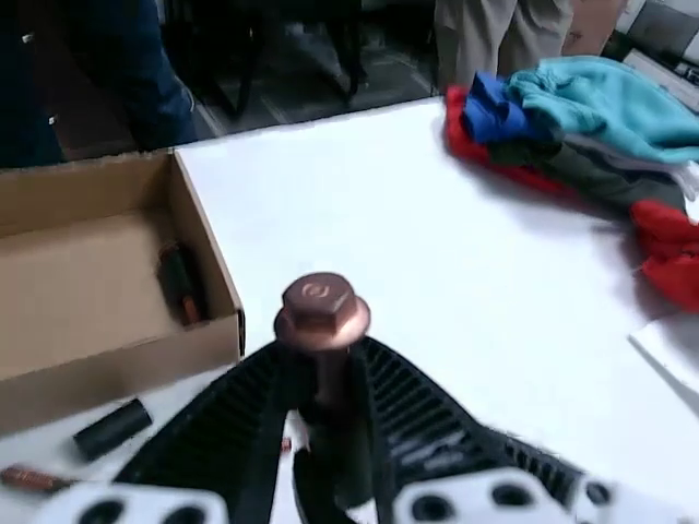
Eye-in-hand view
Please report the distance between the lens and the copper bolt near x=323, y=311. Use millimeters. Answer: 116
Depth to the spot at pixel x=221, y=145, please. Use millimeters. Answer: 456
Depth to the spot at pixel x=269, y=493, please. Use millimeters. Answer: 92
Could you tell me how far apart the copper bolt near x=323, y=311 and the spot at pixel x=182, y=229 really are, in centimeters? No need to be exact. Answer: 28
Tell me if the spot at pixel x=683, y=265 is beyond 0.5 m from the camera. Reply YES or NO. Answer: NO
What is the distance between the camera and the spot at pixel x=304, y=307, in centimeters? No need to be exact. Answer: 12
